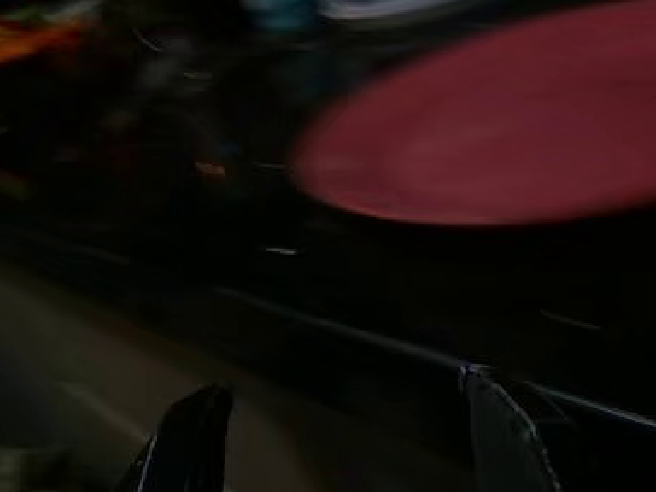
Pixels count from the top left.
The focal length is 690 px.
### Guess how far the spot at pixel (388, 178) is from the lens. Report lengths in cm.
29.7

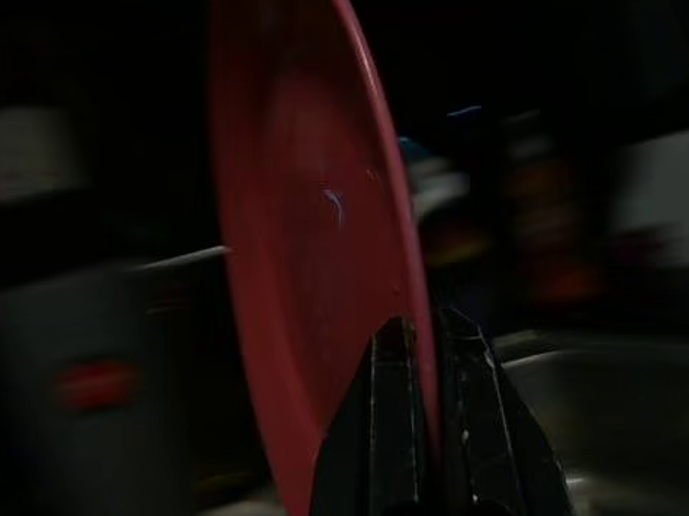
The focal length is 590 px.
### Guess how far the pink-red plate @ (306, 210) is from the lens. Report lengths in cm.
18.0

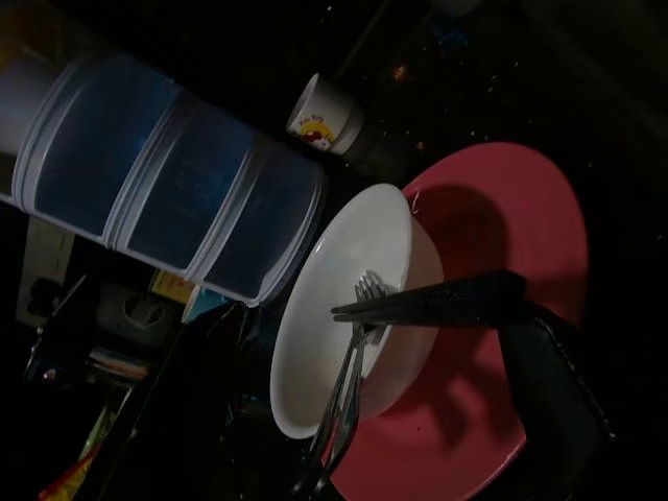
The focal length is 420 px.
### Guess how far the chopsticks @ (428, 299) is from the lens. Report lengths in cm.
11.4

